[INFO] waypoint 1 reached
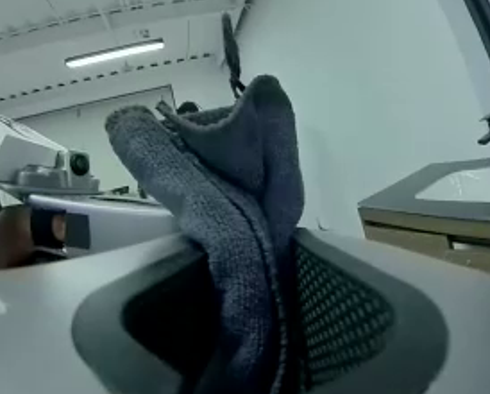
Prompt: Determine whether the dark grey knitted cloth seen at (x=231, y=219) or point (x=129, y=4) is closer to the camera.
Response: The dark grey knitted cloth seen at (x=231, y=219)

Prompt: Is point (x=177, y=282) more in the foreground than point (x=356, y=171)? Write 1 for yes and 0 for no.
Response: 1

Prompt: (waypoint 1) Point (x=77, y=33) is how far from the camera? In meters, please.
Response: 2.41 m

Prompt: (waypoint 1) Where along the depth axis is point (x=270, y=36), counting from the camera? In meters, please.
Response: 2.49 m

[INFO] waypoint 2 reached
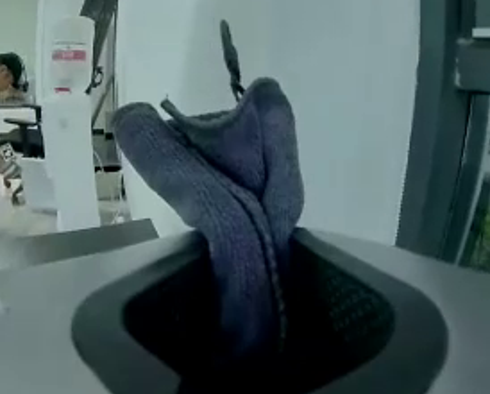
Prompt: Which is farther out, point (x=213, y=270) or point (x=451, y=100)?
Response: Point (x=451, y=100)

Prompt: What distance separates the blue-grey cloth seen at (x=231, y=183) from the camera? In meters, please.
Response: 0.10 m

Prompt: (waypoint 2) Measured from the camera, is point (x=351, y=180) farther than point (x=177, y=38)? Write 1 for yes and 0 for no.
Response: 0

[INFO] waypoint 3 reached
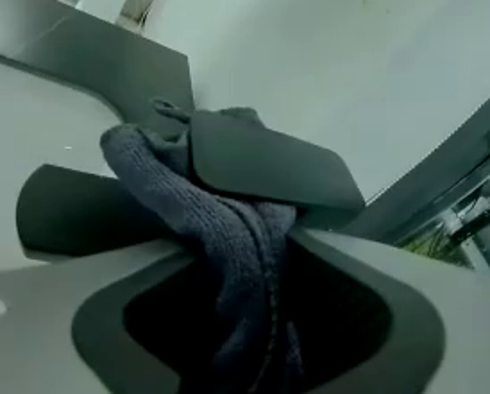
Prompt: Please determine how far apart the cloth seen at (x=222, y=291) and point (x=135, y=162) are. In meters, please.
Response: 0.06 m

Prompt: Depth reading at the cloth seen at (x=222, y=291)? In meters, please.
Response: 0.10 m

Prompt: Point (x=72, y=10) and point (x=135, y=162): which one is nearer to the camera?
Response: Point (x=135, y=162)

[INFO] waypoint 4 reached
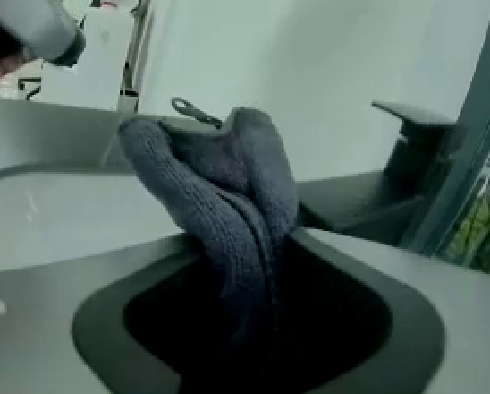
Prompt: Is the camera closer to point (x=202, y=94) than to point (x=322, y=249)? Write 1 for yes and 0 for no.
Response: 0

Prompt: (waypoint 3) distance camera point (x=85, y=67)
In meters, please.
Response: 0.31 m

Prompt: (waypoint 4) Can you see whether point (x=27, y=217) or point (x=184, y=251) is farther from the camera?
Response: Point (x=27, y=217)

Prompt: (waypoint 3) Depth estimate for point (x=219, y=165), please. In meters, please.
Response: 0.11 m

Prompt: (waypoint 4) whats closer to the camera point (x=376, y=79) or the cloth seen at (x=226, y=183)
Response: The cloth seen at (x=226, y=183)

